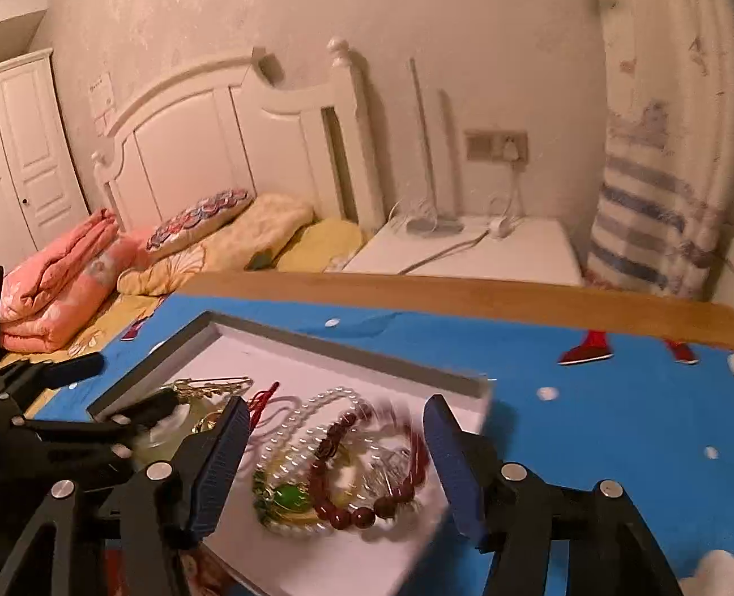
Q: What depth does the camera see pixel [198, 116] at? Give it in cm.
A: ~104.6 cm
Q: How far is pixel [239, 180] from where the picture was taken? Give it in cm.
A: ~114.8 cm
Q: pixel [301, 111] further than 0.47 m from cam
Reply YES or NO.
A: YES
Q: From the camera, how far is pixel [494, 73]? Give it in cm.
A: ~73.3 cm
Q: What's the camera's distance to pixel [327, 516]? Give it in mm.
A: ~159 mm
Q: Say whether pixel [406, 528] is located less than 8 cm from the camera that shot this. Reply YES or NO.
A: NO
